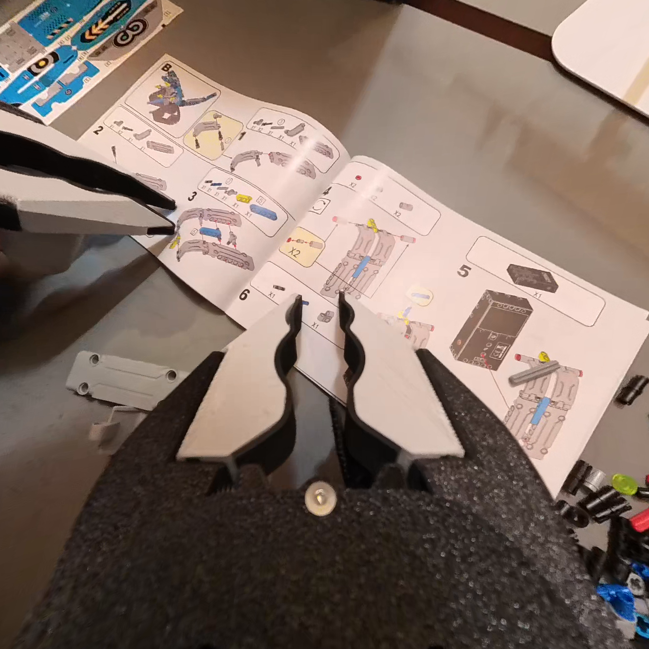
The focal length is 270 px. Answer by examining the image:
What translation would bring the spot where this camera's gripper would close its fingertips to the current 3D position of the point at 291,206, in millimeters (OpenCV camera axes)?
(-19, -55, 10)

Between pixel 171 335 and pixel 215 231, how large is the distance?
2.64 inches

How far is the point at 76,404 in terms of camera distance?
0.518 ft

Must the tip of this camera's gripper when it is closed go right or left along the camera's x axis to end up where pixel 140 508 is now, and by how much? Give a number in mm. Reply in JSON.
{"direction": "left", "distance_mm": 35}

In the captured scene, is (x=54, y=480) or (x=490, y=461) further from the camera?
(x=54, y=480)

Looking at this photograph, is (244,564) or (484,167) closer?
(244,564)

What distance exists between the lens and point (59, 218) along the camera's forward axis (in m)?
0.126

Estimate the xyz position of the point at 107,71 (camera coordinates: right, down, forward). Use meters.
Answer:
(-0.173, -0.202, 0.218)

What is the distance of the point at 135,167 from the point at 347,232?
15.2 centimetres

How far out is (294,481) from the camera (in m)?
0.138

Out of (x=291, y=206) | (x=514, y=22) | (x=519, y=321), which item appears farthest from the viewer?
(x=514, y=22)

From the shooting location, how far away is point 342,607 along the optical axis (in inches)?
1.55

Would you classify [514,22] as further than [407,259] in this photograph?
Yes

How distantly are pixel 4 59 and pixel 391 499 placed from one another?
42.4 cm

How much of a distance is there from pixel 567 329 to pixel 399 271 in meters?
0.090

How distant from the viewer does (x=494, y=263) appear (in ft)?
0.486

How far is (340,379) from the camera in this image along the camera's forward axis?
0.139 m

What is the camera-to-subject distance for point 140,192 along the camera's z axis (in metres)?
0.161

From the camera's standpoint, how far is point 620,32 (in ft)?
0.577

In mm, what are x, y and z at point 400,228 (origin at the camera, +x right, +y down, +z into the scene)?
(43, -55, 155)

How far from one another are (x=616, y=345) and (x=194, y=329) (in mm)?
225

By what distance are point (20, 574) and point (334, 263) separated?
0.230 m

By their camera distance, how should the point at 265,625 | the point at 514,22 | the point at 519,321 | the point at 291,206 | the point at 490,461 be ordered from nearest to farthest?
the point at 265,625
the point at 490,461
the point at 519,321
the point at 291,206
the point at 514,22

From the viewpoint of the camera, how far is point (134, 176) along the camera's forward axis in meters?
0.154

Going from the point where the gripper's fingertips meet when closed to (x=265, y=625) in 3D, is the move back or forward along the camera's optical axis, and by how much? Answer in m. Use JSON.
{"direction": "back", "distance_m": 0.114}

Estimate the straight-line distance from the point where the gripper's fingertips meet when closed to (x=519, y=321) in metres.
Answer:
0.104

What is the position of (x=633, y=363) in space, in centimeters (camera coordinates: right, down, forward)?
(15.3, 2.0, 13.5)
